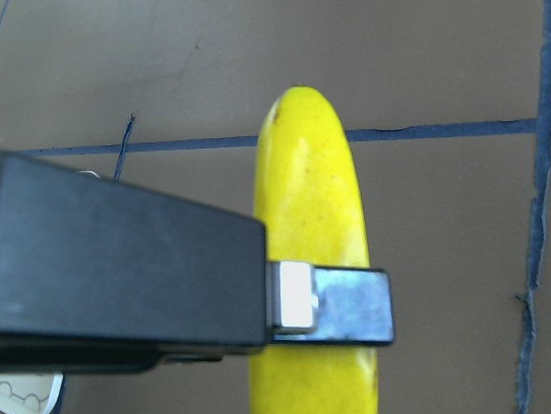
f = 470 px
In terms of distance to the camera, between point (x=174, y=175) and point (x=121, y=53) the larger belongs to point (x=121, y=53).
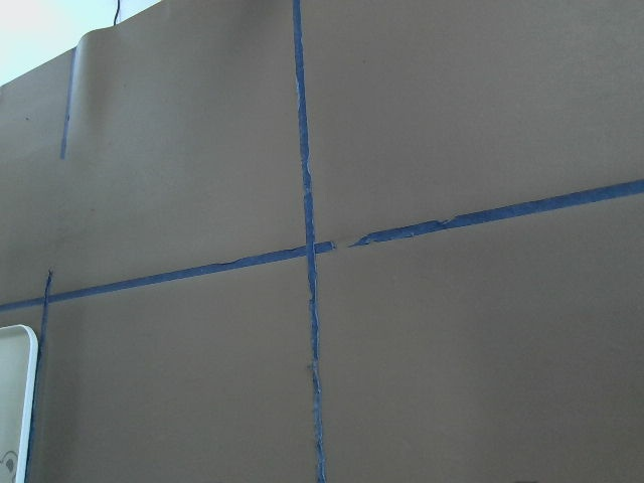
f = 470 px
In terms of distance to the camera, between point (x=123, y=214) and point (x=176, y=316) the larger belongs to point (x=123, y=214).
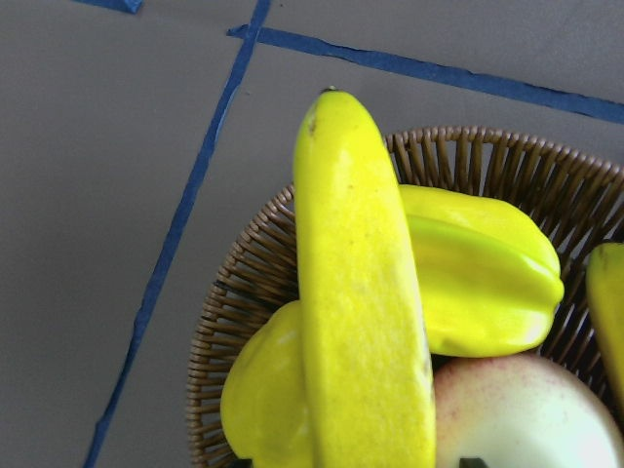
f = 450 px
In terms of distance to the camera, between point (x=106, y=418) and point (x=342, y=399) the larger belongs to point (x=106, y=418).
